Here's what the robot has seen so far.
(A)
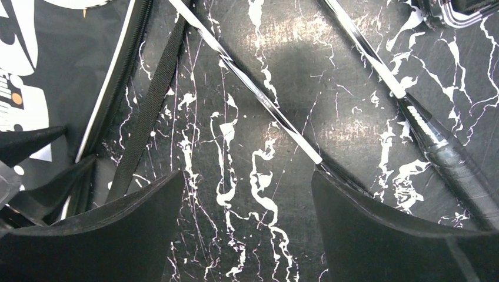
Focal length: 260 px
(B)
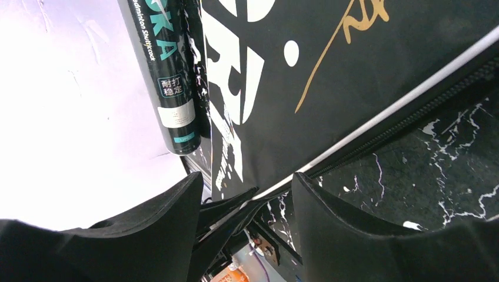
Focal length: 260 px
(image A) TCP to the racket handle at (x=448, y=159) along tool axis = 3.9 cm.
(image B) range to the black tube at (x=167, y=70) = 33.4 cm.
